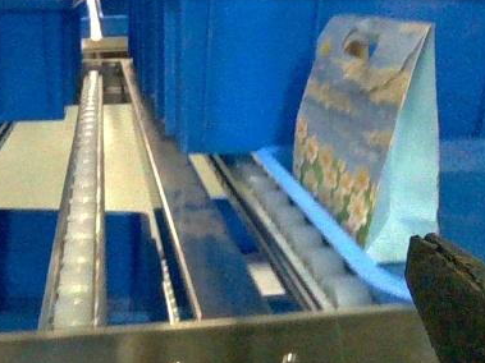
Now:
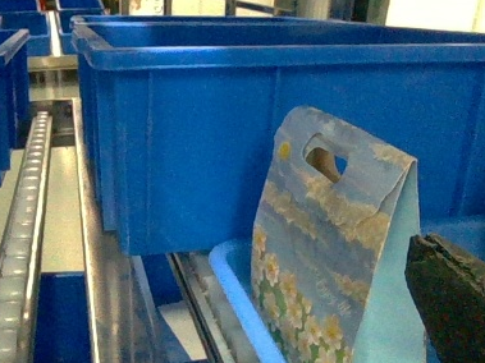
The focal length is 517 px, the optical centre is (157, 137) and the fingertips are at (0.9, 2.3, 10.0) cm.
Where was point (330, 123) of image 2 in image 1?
[365, 20]
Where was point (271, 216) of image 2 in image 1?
[313, 106]
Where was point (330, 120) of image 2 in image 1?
[365, 18]
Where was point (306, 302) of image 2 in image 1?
[341, 163]
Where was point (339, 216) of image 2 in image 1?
[370, 83]
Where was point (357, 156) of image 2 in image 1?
[386, 36]
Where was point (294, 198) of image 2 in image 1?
[333, 84]
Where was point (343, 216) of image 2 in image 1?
[373, 82]
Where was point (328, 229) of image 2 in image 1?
[360, 99]
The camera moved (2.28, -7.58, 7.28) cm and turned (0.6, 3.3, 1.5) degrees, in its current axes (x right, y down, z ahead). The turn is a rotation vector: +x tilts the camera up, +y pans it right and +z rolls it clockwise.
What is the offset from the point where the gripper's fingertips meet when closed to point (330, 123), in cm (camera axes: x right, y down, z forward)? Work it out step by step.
Match in image 1: (365, 20)
Lens distortion: small
Without the rotation = (365, 20) rotated by (-0.6, -3.3, -1.5) degrees = (328, 23)
Shift in y = 23 − 123 = -100 px
Pixels from centre = 23 − 137 = -114 px
Depth = (focal length × move down − pixels from centre × move ahead) / shift = (517 × (-7.58) − (-114) × 7.28) / (-100) = (-3918.86 − (-829.92)) / (-100) = -3088.94 / (-100) = 30.9 cm
Right of the camera = (x − centre x) × depth / focal length = (330 − 157) × 30.9 / 517 = 10.3 cm
Down from the camera = (y − centre y) × depth / focal length = (123 − 137) × 30.9 / 517 = -0.8 cm
From the fingertips = (right, down, depth) − fingertips = (10.3, -0.8, 30.9) − (0.9, 2.3, 10.0) = (9.4, -3.1, 20.9) cm
Between the fingers? no
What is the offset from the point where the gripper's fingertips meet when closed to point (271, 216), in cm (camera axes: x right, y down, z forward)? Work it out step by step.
Match in image 1: (313, 106)
Lens distortion: small
Without the rotation = (313, 106) rotated by (-0.6, -3.3, -1.5) degrees = (280, 108)
Shift in y = 108 − 216 = -108 px
Pixels from centre = 108 − 137 = -29 px
Depth = (focal length × move down − pixels from centre × move ahead) / shift = (517 × (-7.58) − (-29) × 7.28) / (-108) = (-3918.86 − (-211.12)) / (-108) = -3707.74 / (-108) = 34.3 cm
Right of the camera = (x − centre x) × depth / focal length = (271 − 157) × 34.3 / 517 = 7.6 cm
Down from the camera = (y − centre y) × depth / focal length = (216 − 137) × 34.3 / 517 = 5.2 cm
From the fingertips = (right, down, depth) − fingertips = (7.6, 5.2, 34.3) − (0.9, 2.3, 10.0) = (6.7, 2.9, 24.3) cm
Between the fingers? no
